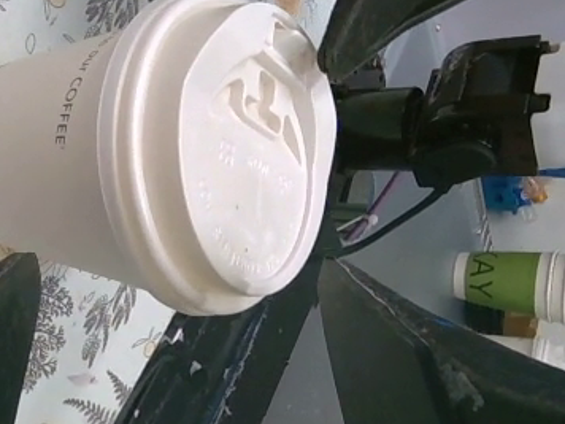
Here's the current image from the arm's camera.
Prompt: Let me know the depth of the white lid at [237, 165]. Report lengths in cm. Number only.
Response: 15.7

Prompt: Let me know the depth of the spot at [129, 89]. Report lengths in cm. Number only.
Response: 13.6

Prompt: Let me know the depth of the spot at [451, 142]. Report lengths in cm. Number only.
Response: 41.5

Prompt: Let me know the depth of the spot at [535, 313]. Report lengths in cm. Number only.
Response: 80.3

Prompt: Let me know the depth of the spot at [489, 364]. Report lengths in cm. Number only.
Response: 8.8

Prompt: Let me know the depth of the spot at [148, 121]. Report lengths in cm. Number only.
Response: 13.7

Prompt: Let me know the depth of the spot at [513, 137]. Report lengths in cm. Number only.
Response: 40.3

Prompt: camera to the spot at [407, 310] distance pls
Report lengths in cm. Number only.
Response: 11.1

